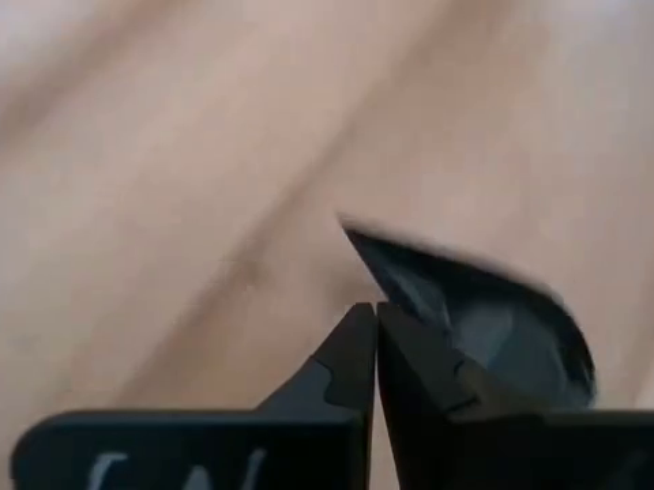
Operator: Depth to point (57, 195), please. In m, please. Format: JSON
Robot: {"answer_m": 0.131}
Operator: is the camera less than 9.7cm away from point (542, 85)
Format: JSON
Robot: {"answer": false}
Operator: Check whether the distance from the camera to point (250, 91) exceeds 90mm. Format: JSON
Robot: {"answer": true}
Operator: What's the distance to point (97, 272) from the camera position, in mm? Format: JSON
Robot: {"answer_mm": 127}
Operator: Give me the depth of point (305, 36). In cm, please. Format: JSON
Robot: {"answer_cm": 16.6}
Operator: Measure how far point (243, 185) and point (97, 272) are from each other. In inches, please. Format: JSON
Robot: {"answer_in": 2.0}
